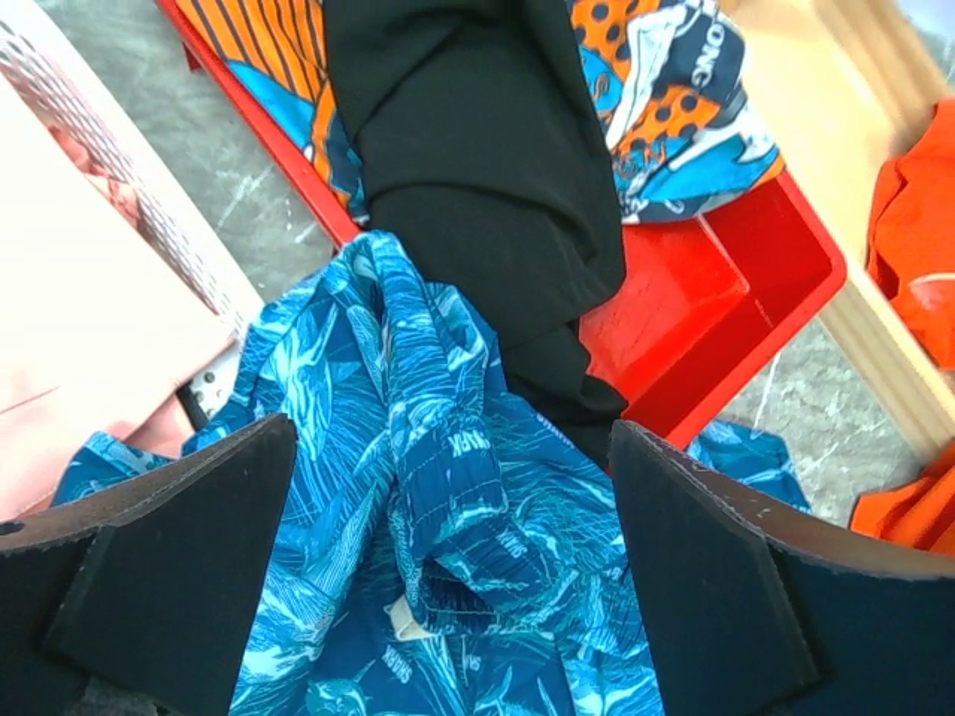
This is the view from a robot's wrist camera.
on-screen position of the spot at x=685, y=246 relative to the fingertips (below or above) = above
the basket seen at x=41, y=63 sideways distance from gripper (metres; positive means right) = -0.207
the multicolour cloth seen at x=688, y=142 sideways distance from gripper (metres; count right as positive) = +0.154
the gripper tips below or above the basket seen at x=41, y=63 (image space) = below
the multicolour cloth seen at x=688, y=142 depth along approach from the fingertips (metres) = 0.306
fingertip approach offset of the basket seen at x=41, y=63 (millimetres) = 205
